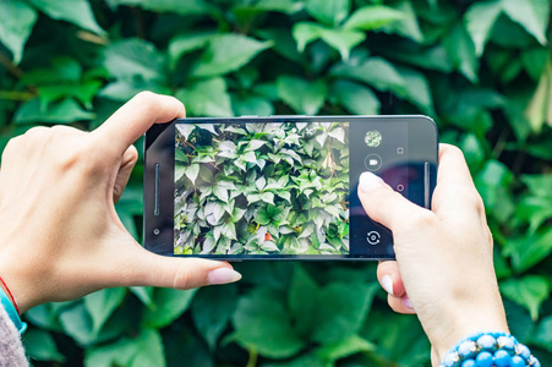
Question: Let's figure out how wide the smartphone at x=280, y=185 is. (in centimeters)
Answer: 8.2 cm.

Question: Tell me how far into the scene the smartphone at x=280, y=185 sits, measured from the camera. (in centimeters)
Answer: 46.0 cm.

Question: How long is the smartphone at x=280, y=185 in actual size (centimeters)?
Answer: 16.7 cm.

